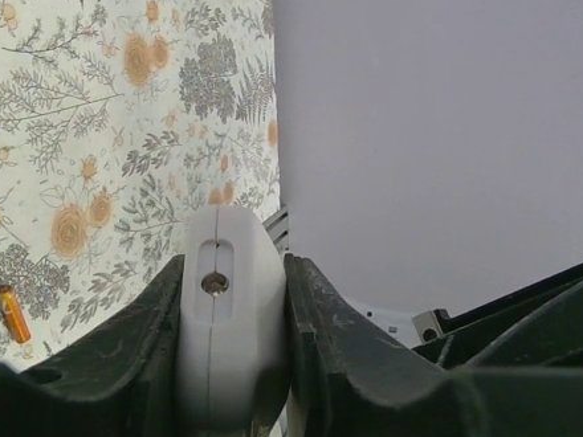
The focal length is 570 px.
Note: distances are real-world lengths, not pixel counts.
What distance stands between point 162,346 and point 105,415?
37 mm

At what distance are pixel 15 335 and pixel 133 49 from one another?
0.860 ft

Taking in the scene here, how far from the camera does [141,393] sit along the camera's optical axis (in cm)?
6.7

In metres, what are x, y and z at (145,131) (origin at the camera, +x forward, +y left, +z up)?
(0.521, 0.137, 0.081)

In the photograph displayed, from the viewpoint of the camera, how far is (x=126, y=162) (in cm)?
49.6

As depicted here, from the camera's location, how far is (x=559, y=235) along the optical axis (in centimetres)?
80.9

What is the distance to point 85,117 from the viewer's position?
43.7 cm

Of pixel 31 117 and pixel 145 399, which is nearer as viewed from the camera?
pixel 145 399

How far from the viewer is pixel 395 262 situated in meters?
0.894

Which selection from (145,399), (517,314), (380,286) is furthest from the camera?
(380,286)

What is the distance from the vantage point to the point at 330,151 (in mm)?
878

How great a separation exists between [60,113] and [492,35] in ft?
1.930

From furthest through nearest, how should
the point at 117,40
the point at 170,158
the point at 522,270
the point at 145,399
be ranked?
the point at 522,270 > the point at 170,158 > the point at 117,40 > the point at 145,399

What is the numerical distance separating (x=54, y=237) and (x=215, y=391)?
356 millimetres

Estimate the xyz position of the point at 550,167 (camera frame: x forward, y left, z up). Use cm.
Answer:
(78.8, -34.8, 7.0)

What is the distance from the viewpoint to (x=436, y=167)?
83.5 centimetres

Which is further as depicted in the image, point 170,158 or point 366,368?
point 170,158

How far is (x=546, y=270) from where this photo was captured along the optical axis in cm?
82.6

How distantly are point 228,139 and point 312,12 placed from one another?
0.869ft

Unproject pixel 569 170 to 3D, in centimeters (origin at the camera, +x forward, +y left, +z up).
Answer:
(78.2, -37.0, 6.6)

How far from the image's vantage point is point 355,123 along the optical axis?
2.802ft

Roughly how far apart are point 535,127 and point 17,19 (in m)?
0.659
